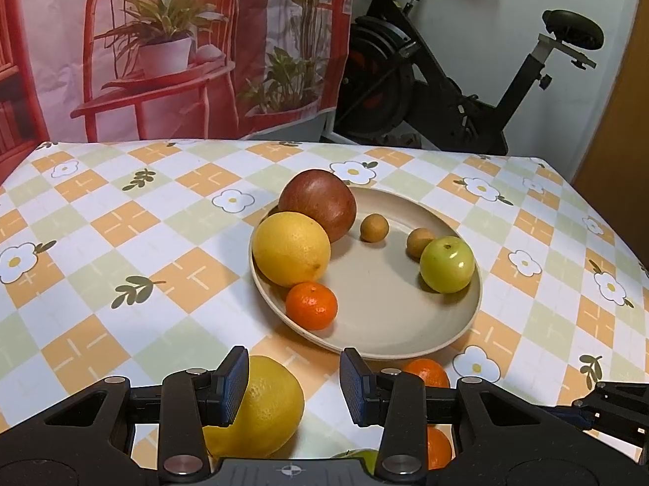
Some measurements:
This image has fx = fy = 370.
Moving a pointer leftward across the image, is the green apple seen at 447,258 reached after the red apple seen at 320,195? Format: JSON
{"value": "no"}
If a sheet were pulled sideways across the picture so it covered the lemon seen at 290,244 before the green apple seen at 447,258, which side would it come from, right or left? Format: JSON
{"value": "left"}
